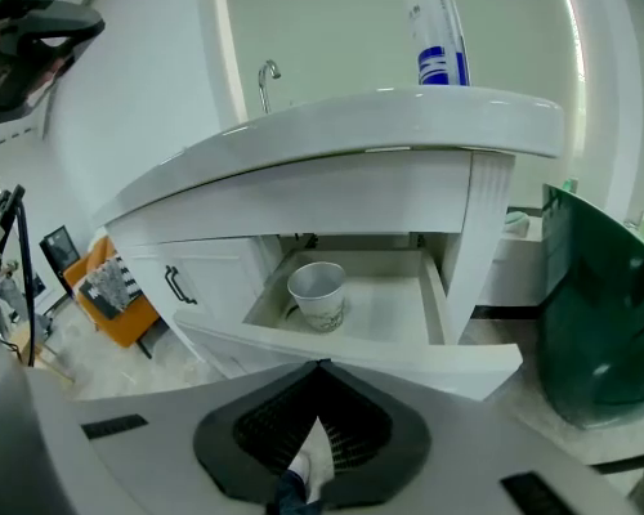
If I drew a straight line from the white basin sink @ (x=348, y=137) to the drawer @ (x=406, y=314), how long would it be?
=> About 0.256 metres.
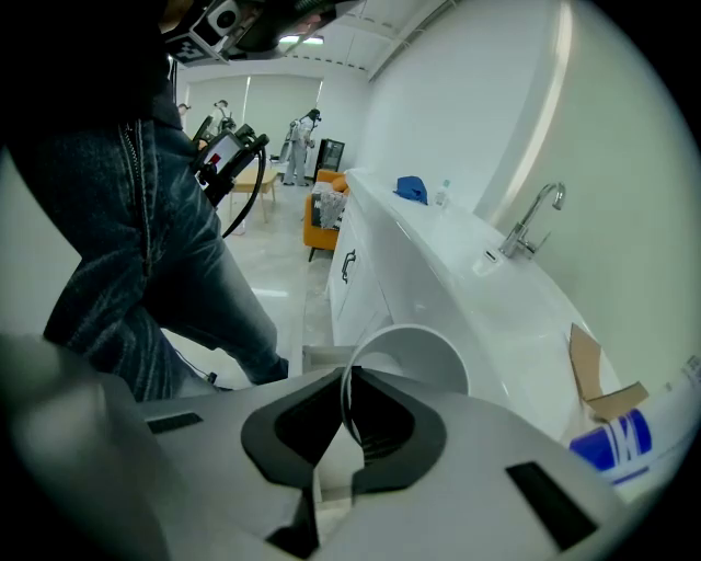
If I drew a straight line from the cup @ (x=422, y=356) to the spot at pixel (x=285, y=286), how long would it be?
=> About 1.135 metres.
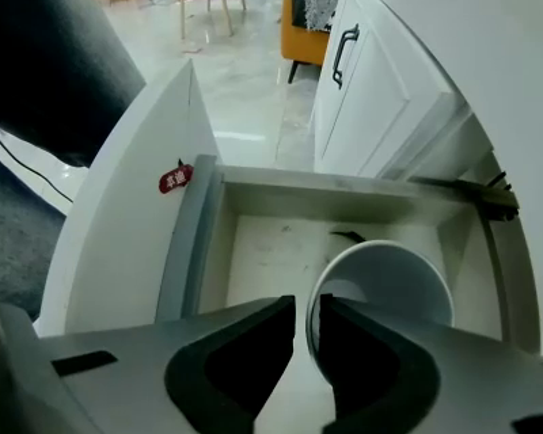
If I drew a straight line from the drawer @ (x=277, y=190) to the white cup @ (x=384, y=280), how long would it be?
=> About 0.095 metres.
